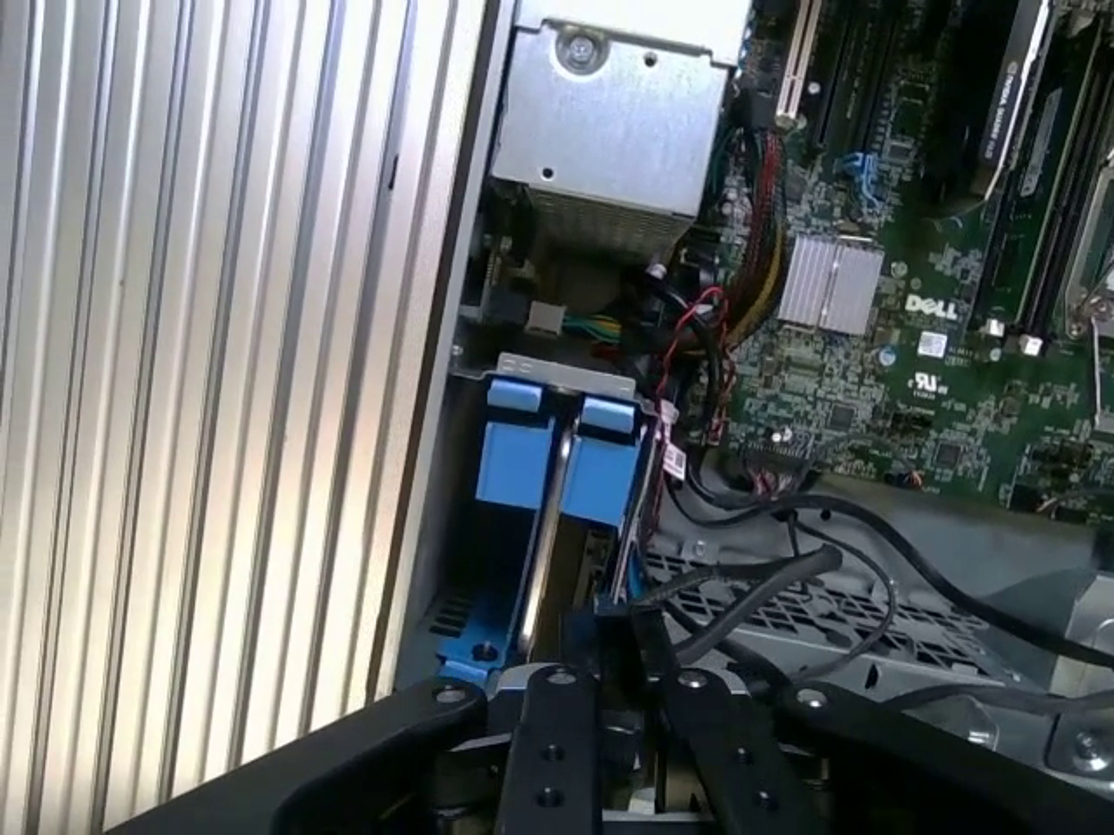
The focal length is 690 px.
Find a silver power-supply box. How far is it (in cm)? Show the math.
Pixel: (617, 82)
Opposite edges: (505, 99), (716, 133)
Span in pixels = sqrt((716 - 505)**2 + (133 - 99)**2) = 214 px
Actual span ~ 6.3 cm
Distance from the camera = focal length * actual span / span in pixels = 690 * 6.3 / 214 = 20.3 cm
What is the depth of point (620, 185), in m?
0.204
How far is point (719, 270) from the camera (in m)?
0.347
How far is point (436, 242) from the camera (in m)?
0.369
